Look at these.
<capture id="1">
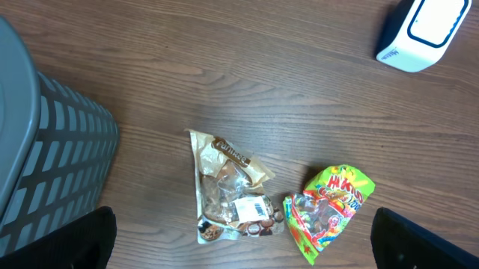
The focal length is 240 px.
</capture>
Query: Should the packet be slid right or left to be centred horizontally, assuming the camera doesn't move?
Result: left
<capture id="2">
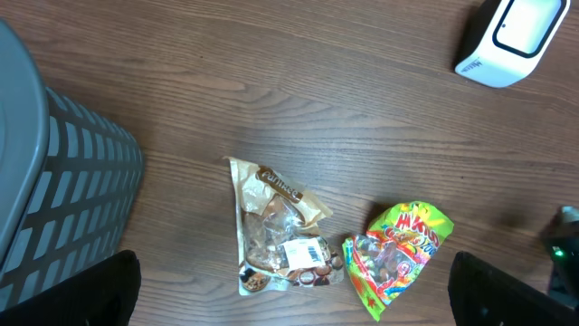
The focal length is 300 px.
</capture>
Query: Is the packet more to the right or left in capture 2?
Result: right
